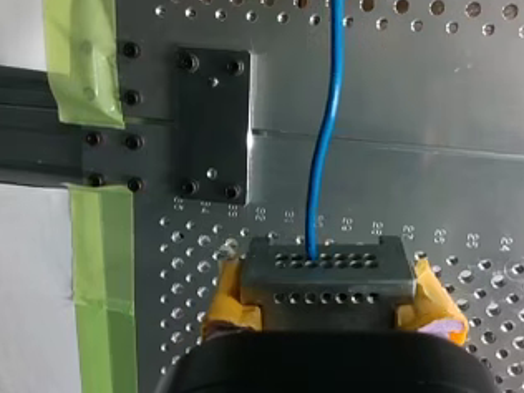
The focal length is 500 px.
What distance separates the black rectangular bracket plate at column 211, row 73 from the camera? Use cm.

31.7 cm.

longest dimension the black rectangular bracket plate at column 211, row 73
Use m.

0.097 m.

